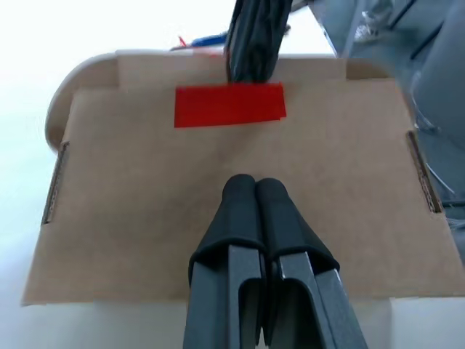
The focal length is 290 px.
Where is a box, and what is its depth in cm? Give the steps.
Pixel: (138, 182)
Edge pixels: (52, 178), (425, 171)
Size in pixels = √((425 − 52)² + (178 − 171)²) = 373 px
Physical size ≈ 14.6 cm
Depth = focal length × physical size / size in pixels = 290 × 14.6 / 373 = 11.4 cm
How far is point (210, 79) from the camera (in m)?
0.145
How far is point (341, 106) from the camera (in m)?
0.126
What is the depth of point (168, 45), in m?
0.327
